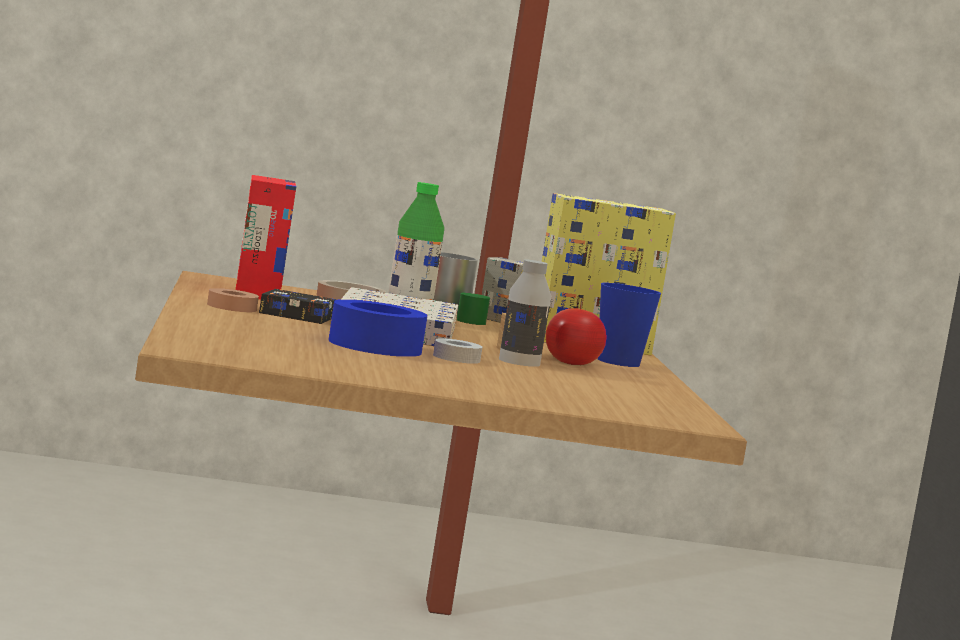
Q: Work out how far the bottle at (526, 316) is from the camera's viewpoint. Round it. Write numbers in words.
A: Two hundred fifty-two centimetres
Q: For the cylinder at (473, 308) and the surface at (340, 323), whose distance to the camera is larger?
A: The cylinder at (473, 308)
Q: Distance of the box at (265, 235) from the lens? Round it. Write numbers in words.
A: Two hundred seventy-four centimetres
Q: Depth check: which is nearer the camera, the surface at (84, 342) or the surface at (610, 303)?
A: The surface at (610, 303)
